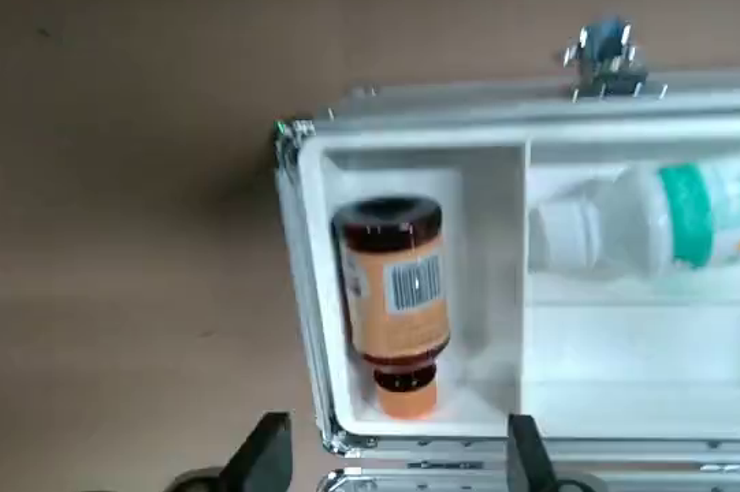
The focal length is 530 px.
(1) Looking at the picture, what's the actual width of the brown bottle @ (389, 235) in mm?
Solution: 42 mm.
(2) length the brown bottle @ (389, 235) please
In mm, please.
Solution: 104 mm.
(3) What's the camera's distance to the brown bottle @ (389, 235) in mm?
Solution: 208 mm.
